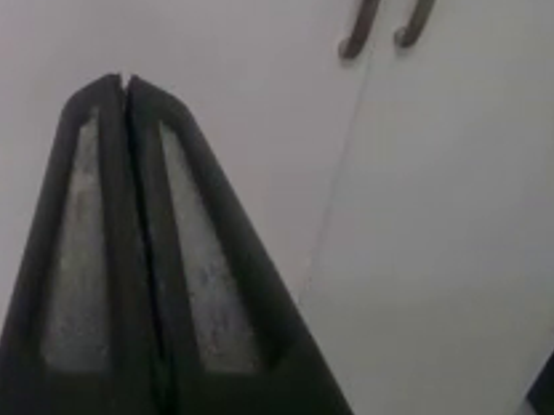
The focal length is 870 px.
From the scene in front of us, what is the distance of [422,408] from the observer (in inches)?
35.08

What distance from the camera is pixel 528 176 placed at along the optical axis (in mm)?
686

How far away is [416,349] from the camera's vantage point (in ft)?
2.674

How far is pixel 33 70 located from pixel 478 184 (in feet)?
1.123

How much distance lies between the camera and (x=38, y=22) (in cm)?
46.2

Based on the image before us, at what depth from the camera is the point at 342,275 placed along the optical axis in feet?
2.334

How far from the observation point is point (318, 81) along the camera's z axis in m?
0.559

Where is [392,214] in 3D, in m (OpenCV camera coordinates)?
(0.079, 0.004, 0.674)

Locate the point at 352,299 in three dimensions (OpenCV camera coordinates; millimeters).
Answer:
(55, 72, 739)

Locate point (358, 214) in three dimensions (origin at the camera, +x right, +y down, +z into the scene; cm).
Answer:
(5.4, 0.4, 66.3)

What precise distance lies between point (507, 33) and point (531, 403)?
0.682 m

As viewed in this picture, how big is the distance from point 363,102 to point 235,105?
0.086 metres

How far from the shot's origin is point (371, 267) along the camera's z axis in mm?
713

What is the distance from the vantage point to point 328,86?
56.5cm

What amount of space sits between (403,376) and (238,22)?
0.441 m

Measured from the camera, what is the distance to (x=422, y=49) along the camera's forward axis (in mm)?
570

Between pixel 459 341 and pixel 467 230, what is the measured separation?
0.150 m
